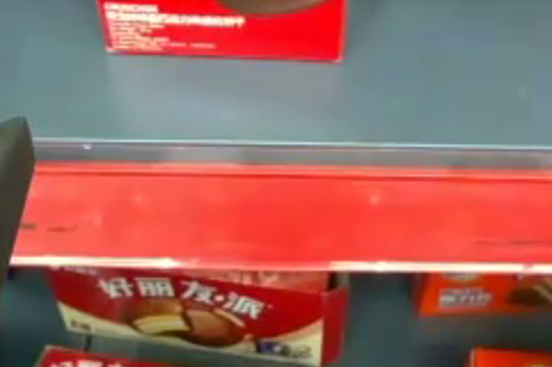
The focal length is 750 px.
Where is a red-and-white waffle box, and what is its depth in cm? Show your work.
Pixel: (246, 315)
Endpoints: (62, 314), (343, 320)
Apparent size = √((343 − 62)² + (320 − 314)²) = 281 px
Actual size ≈ 26.6 cm
Depth = focal length × actual size ÷ apparent size = 750 × 26.6 ÷ 281 = 71.0 cm
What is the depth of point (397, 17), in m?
0.354
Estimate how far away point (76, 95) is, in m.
0.316
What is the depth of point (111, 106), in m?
0.311
